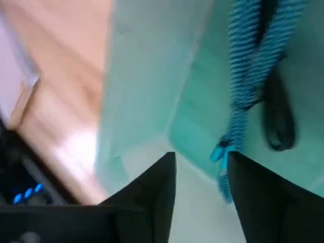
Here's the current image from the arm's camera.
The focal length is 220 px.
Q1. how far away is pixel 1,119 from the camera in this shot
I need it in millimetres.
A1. 448 millimetres

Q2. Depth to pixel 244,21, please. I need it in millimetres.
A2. 96 millimetres

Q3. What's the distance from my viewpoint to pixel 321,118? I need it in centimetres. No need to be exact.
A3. 11 centimetres

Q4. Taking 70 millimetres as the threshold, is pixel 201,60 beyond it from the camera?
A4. yes

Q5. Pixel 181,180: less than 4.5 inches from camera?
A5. no

